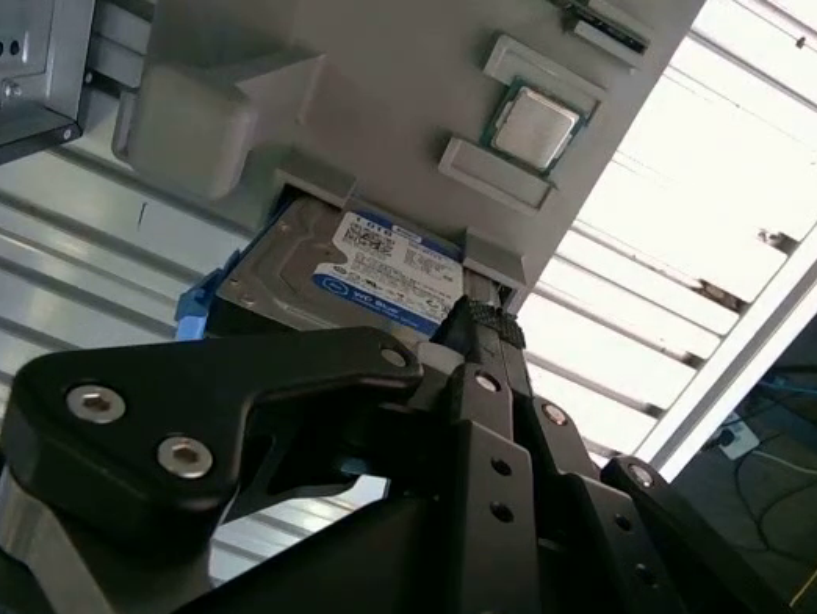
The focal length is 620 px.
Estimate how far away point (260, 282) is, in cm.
19.8
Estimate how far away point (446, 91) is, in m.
0.287
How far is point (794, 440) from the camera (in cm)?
136.6
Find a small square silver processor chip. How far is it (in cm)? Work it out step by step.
Location: (532, 129)
Endpoints: (503, 112), (565, 146)
Size in pixels = sqrt((565 - 503)^2 + (146 - 112)^2) = 71 px
Real size ≈ 3.3 cm
Depth = focal length * real size / size in pixels = 620 * 3.3 / 71 = 28.8 cm
